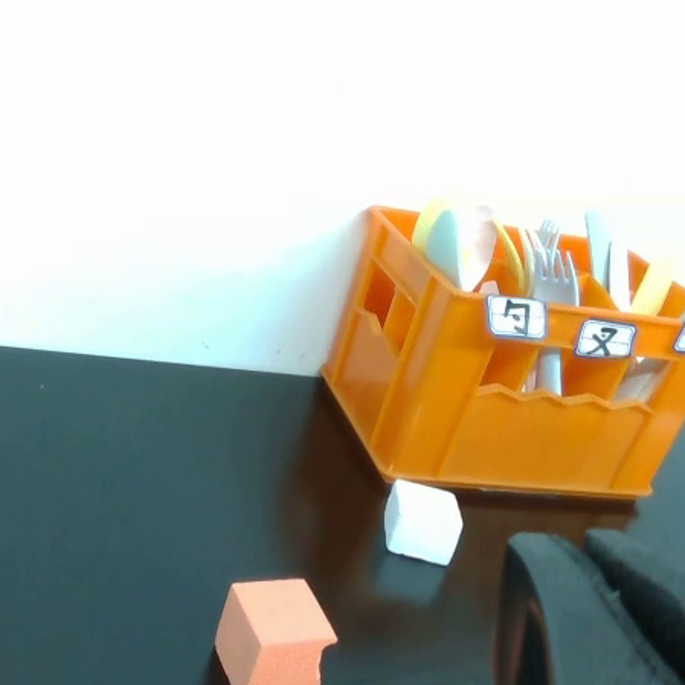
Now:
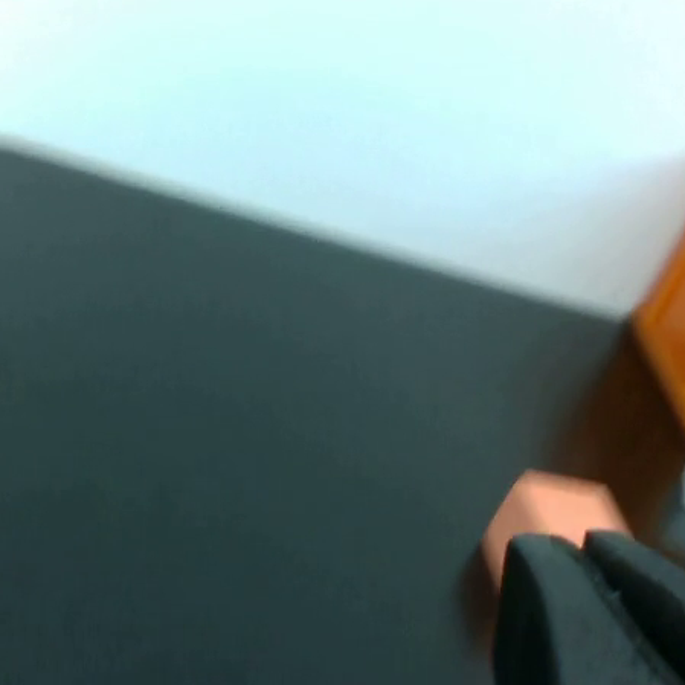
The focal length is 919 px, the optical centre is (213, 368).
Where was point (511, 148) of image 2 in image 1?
[184, 243]
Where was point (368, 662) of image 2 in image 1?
out of view
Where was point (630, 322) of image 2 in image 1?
[321, 375]
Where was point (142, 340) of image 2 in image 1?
out of view
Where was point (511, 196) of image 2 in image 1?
[194, 284]
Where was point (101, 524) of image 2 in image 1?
out of view
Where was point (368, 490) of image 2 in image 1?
[103, 621]
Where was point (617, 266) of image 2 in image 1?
[299, 329]
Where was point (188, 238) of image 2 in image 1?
out of view
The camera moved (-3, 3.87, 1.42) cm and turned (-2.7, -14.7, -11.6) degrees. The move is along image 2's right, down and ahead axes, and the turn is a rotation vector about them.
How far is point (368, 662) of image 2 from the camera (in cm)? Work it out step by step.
Same point in image 1: out of view, so can't triangulate
Depth by eye: about 32.6 cm
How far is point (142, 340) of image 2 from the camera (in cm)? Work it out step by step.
Same point in image 1: out of view, so can't triangulate
Depth by eye: about 46.0 cm
